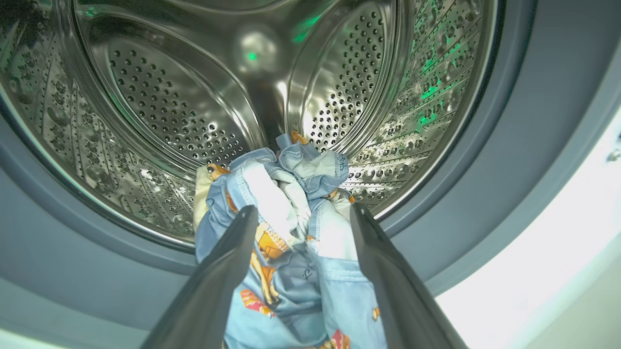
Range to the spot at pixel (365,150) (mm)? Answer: 491 millimetres
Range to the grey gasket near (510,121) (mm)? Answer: 159 millimetres
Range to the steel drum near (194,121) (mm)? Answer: 459 millimetres
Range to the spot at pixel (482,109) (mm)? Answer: 184 millimetres
